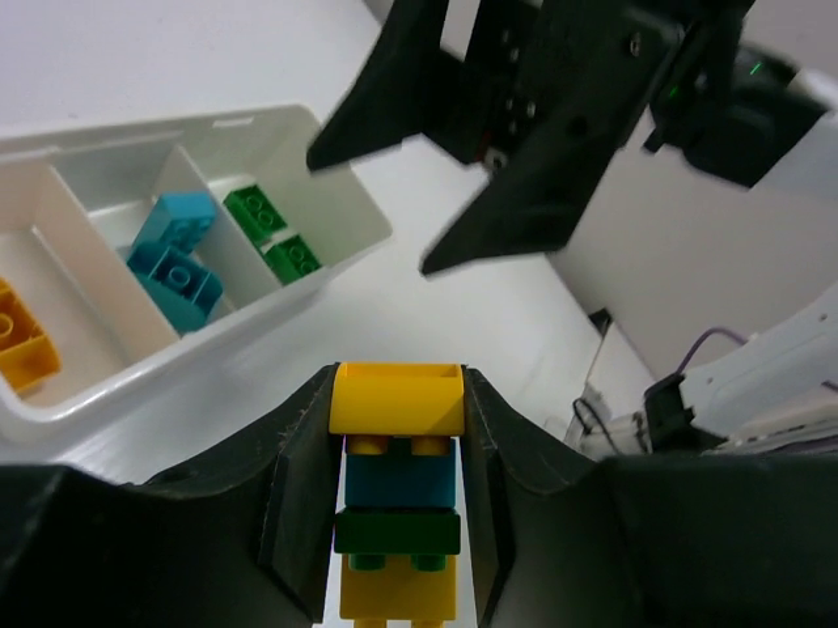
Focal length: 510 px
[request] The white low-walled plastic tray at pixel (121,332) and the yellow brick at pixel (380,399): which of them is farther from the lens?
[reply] The white low-walled plastic tray
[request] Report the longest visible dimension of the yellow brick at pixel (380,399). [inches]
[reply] 1.2 inches
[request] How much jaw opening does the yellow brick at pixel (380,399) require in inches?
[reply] 0.7 inches
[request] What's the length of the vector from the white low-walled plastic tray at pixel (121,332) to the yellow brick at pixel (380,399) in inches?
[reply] 10.8 inches
